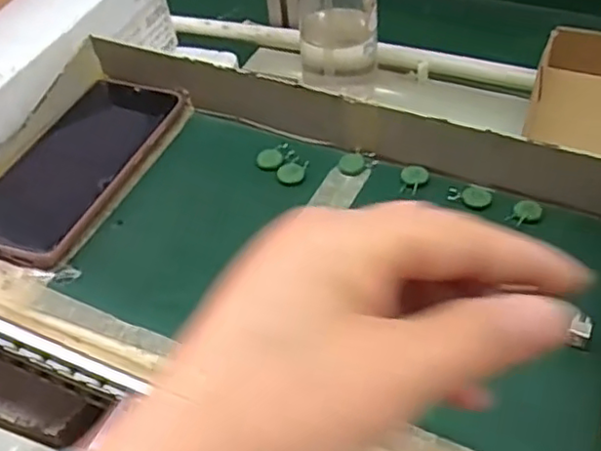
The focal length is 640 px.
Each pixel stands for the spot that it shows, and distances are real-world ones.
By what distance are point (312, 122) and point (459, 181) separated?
10.4 cm

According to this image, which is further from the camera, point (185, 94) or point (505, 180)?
point (185, 94)

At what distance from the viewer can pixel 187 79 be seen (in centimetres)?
47.0

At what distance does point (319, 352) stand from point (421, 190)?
0.27 metres

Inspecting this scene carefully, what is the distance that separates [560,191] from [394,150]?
0.11 metres

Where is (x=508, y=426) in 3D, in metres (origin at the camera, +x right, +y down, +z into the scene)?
(0.109, 0.105, 0.329)

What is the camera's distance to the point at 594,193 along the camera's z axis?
0.36 m

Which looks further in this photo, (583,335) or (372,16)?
(372,16)

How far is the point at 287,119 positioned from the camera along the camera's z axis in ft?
1.44

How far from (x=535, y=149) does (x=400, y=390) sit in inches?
10.07

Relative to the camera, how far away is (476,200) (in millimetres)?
391

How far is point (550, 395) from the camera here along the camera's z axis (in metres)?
0.32

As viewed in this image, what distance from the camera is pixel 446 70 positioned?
643 millimetres

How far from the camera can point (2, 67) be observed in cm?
45.9

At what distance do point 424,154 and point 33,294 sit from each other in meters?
0.25

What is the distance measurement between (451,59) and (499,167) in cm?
28.0

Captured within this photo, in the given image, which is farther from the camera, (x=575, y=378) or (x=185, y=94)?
(x=185, y=94)

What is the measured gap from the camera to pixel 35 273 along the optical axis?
0.37 metres

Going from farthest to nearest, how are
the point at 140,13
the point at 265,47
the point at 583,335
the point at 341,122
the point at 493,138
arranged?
1. the point at 265,47
2. the point at 140,13
3. the point at 341,122
4. the point at 493,138
5. the point at 583,335

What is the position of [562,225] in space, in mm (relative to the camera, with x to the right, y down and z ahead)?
(157, 0, 376)

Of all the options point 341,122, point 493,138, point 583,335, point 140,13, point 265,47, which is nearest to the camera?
point 583,335

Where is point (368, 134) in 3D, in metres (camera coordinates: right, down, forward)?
(0.045, -0.060, 0.420)

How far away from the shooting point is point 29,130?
1.484 feet
